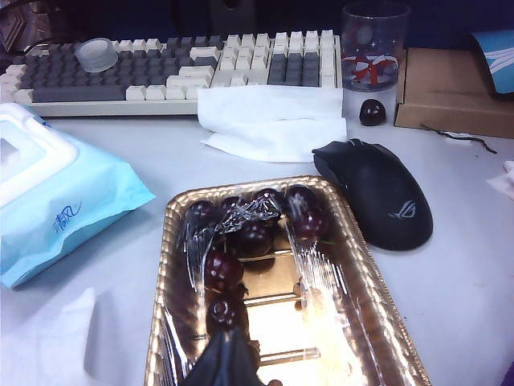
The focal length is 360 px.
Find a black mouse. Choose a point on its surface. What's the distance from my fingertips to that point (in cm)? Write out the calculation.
Where the fingertips would meet: at (227, 334), depth ≈ 9.6 cm
Black mouse: at (386, 199), depth ≈ 26.2 cm
Forward = object depth - fingertip depth = 26.2 - 9.6 = 16.6 cm
Right of the fingertips ≈ 9.8 cm
Down from the fingertips ≈ -3.2 cm
Total distance = sqrt(forward^2 + right^2 + down^2) = sqrt(16.6^2 + 9.8^2 + (-3.2)^2) = 19.5 cm
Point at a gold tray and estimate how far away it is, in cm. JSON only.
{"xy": [375, 353], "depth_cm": 19.8}
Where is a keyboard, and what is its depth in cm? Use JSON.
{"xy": [156, 78], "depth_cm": 43.2}
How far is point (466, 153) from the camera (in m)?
0.359
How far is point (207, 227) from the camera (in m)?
0.258
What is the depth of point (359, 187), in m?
0.269
